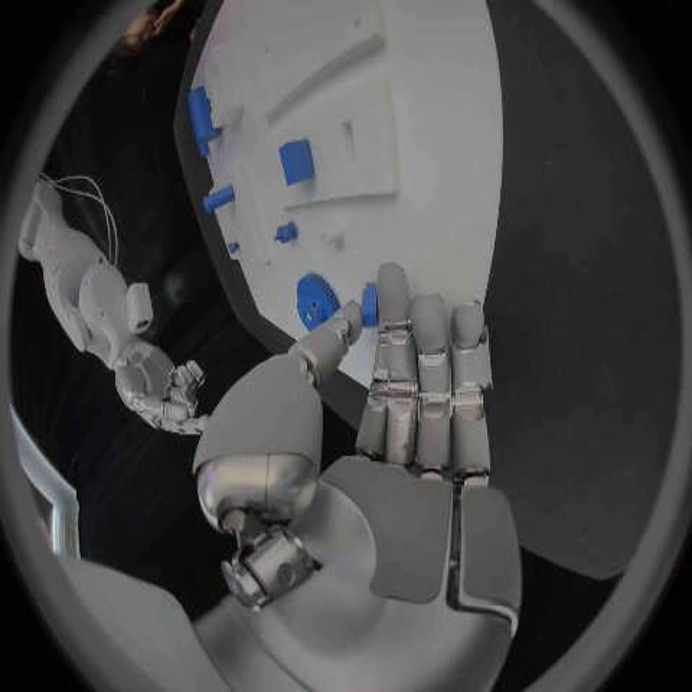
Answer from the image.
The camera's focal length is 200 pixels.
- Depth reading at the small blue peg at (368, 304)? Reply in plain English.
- Measured from the camera, the small blue peg at (368, 304) is 12.7 cm away.
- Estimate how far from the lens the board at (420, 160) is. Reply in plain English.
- From the viewpoint of this photo, the board at (420, 160) is 7.8 cm away.
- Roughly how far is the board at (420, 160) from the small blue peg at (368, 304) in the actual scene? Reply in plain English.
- From the board at (420, 160) to the small blue peg at (368, 304) it is 7.6 cm.
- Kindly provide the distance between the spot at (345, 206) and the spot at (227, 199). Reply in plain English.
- Straight-line distance, the spot at (345, 206) to the spot at (227, 199): 16.4 cm.
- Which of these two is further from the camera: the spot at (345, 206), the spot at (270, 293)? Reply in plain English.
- Of the spot at (345, 206) and the spot at (270, 293), the camera is farther from the spot at (270, 293).
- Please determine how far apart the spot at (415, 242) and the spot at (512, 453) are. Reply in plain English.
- Measured point to point, the spot at (415, 242) and the spot at (512, 453) are 17.0 cm apart.
